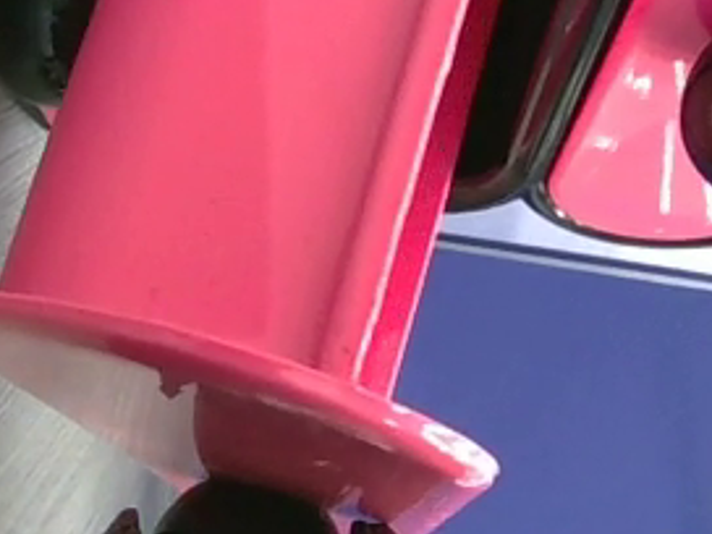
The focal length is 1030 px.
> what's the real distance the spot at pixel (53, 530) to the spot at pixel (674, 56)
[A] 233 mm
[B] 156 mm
[A] 233 mm
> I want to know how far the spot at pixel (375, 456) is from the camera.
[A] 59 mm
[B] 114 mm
[B] 114 mm
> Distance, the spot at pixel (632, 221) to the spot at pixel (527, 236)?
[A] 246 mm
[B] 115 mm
[A] 246 mm
